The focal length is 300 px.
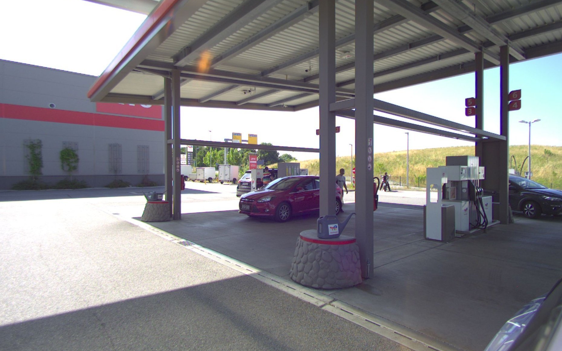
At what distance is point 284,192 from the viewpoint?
9559mm

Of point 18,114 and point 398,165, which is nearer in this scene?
point 18,114

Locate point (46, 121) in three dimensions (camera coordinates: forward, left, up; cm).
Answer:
(2297, 1827, 406)

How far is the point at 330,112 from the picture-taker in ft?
15.8

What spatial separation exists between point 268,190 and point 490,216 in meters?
6.55

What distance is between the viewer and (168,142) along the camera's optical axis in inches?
395

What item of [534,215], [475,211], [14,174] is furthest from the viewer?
[14,174]

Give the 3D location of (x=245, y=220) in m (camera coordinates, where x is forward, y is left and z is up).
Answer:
(9.55, 1.15, -1.39)

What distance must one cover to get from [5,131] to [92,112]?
230 inches

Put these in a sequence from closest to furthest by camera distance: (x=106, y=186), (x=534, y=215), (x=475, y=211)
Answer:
(x=475, y=211) < (x=534, y=215) < (x=106, y=186)

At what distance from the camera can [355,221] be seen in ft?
31.9

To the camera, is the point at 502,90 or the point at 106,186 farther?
the point at 106,186

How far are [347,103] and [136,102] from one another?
41.0 ft

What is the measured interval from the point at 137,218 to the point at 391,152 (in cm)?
6179

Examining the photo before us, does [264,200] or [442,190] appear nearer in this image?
[442,190]

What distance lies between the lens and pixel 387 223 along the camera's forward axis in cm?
952

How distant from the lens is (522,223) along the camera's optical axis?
951 centimetres

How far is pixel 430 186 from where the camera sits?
23.1ft

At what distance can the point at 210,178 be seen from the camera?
4207 cm

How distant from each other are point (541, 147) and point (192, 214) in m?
71.5

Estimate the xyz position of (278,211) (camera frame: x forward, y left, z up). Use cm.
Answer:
(920, 8, -107)

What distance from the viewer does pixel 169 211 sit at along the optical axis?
939cm

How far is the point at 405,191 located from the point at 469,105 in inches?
625
